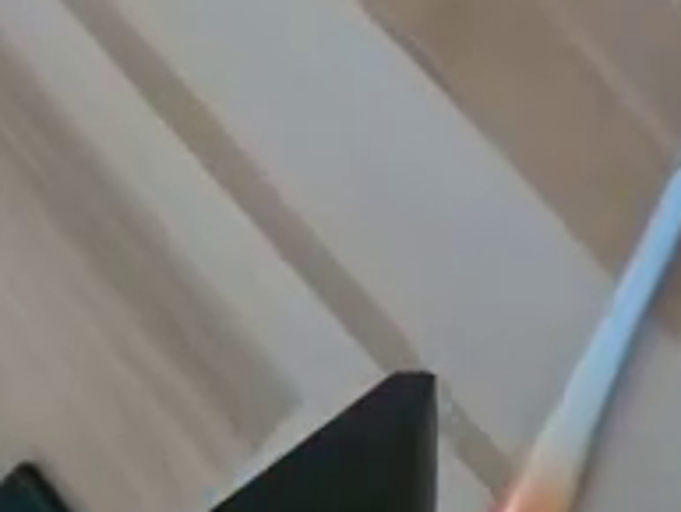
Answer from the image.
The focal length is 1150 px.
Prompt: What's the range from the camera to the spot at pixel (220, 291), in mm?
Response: 205

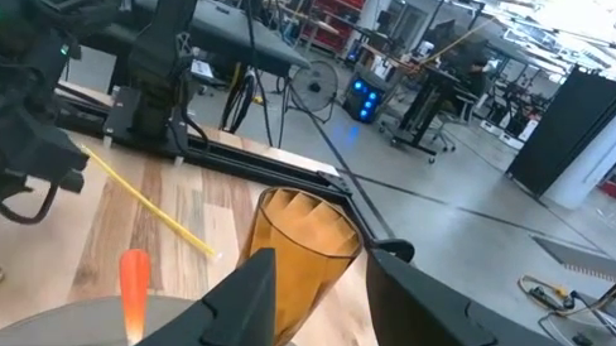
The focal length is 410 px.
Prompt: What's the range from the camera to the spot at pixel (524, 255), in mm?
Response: 3957

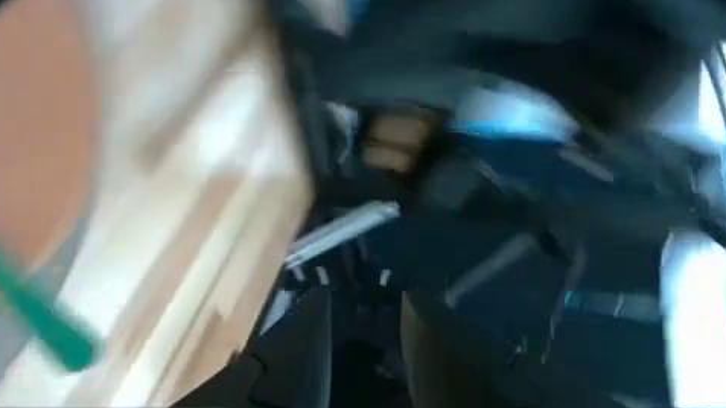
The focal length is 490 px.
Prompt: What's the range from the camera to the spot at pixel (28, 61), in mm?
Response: 177

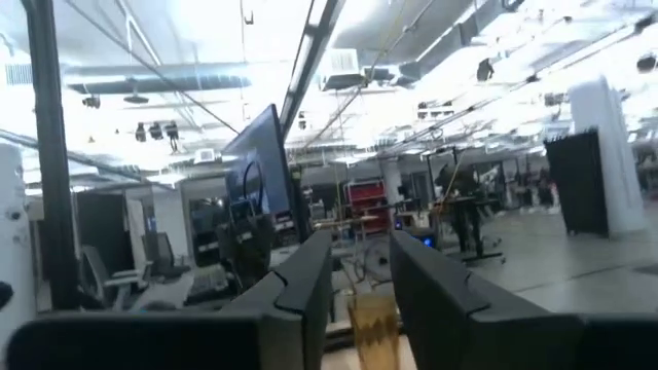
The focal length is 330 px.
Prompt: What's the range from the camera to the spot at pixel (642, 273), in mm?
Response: 2846

